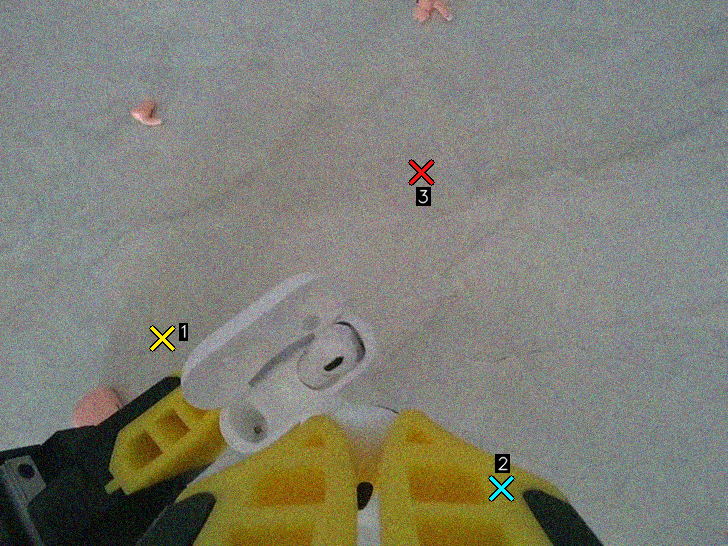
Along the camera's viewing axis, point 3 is 33.8 cm out.
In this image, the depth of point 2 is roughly 6.3 cm.
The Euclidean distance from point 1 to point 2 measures 39.1 cm.
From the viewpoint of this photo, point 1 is 40.0 cm away.
